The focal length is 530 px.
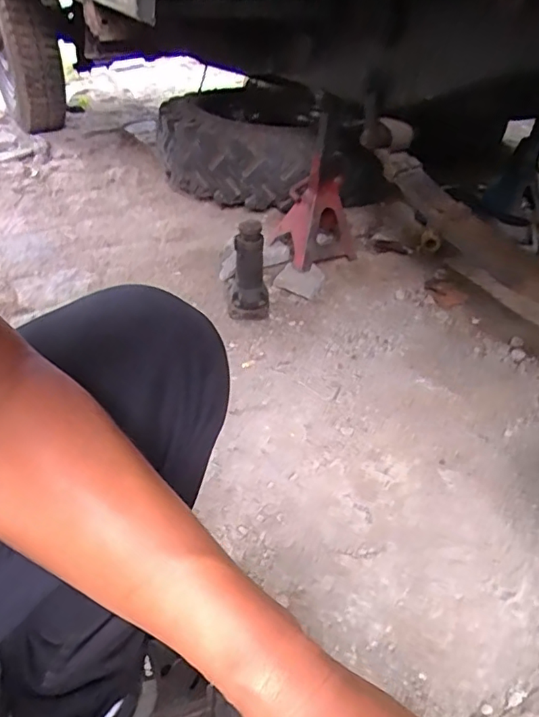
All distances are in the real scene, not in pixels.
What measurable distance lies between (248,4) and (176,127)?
1.476ft

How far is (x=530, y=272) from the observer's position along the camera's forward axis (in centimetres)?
74.4

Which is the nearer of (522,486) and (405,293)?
(522,486)

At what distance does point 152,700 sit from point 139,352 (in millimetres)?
348

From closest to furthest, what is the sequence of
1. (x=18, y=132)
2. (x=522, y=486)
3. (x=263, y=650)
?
1. (x=263, y=650)
2. (x=522, y=486)
3. (x=18, y=132)

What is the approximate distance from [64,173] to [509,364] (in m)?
1.296

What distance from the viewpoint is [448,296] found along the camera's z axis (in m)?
1.114

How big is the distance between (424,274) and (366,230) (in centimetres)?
29.4

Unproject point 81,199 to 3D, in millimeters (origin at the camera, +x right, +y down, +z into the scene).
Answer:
(-507, -428, 1424)

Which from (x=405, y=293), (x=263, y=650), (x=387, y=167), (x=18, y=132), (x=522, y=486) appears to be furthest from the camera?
(x=18, y=132)

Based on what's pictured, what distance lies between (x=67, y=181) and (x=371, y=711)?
5.107 ft

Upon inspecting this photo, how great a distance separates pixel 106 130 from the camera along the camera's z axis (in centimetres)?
177.9

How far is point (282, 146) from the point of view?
1232 millimetres

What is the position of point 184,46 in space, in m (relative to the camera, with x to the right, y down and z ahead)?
(-0.151, -0.554, 0.939)

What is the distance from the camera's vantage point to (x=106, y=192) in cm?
151.0

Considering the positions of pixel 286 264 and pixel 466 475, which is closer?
pixel 466 475

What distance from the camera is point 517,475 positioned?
782mm

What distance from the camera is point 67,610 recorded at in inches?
17.25

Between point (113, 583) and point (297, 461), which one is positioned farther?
point (297, 461)

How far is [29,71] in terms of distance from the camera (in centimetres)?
149.7

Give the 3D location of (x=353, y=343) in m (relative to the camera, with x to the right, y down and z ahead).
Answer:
(0.163, -0.029, 1.015)

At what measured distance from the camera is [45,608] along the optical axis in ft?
1.443

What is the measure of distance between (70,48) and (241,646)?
6.701 feet
